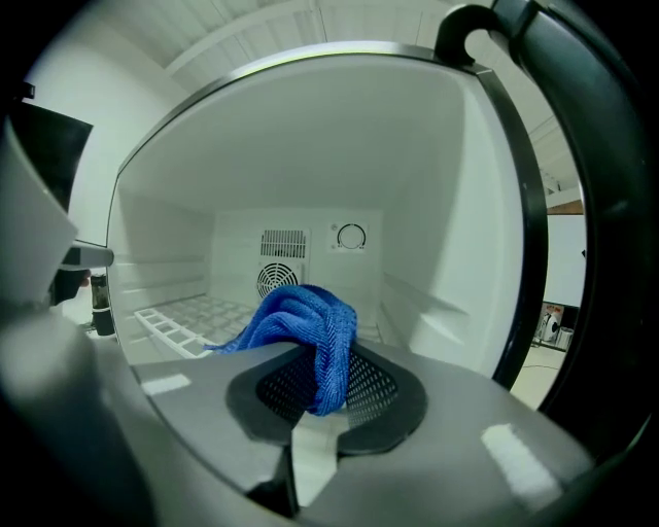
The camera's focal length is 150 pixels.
[INFO] dist pixel 219,301 to the cloth @ 304,330: 0.293 m
[INFO] the cloth @ 304,330 distance from lens: 0.083 m
[INFO] range to pixel 219,301: 0.276 m
[INFO] depth separation pixel 365,171 to pixel 209,249: 0.152 m
[INFO] camera depth of pixel 254,188: 0.191 m
[INFO] viewer distance to pixel 267,237: 0.275 m
